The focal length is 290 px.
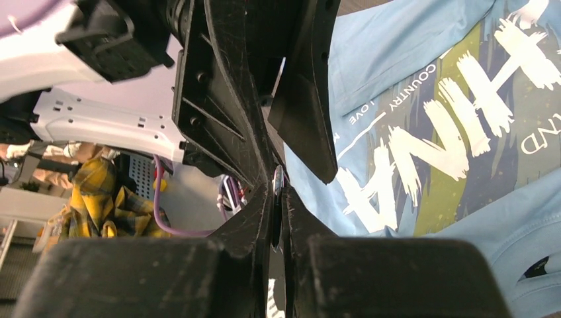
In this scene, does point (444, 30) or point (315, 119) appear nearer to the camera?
point (315, 119)

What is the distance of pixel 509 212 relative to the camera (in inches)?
8.42

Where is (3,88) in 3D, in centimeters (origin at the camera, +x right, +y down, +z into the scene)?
(-30.0, -7.7, 30.6)

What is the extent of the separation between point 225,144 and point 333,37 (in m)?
0.403

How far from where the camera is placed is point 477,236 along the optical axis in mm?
218

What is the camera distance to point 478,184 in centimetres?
26.7

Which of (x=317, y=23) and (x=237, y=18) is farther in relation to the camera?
(x=317, y=23)

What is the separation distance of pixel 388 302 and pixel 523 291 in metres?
0.277

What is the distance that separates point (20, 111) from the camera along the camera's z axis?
1.174 feet

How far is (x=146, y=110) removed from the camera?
2.358 ft

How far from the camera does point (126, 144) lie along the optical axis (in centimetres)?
41.9

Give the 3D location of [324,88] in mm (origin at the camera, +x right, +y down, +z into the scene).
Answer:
(27, -46, 185)

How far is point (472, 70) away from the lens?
0.320 m

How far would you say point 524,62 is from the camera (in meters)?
0.275

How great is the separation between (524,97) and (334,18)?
0.209 metres

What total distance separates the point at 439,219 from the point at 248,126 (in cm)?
22.9

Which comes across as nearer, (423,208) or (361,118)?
(423,208)

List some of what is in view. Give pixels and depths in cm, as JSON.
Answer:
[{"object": "brooch", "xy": [278, 189], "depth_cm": 13.6}]
